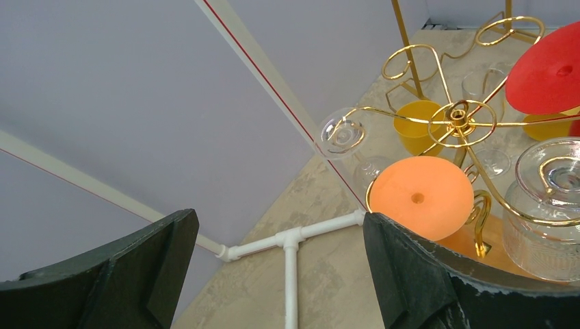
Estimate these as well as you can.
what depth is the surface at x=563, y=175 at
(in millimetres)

That's 183 mm.

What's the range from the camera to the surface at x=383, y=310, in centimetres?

11.8 cm or so.

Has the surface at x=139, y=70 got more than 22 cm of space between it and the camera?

Yes

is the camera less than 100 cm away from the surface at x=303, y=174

Yes

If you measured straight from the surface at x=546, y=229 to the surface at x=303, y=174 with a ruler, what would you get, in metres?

Close to 0.611 m.

